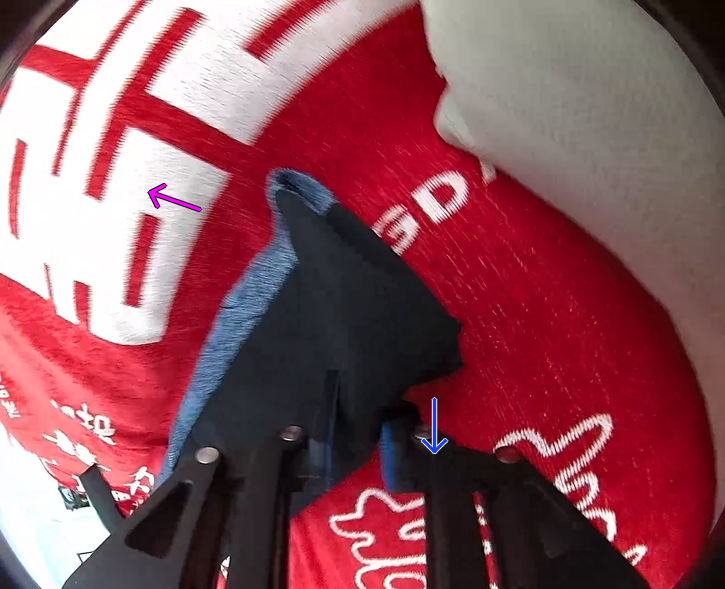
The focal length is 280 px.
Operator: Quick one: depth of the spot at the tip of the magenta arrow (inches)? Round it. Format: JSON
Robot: {"answer_in": 5}
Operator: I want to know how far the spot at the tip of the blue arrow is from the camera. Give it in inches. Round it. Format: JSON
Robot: {"answer_in": 3}
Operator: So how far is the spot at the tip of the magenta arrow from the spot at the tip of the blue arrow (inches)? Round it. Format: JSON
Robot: {"answer_in": 8}
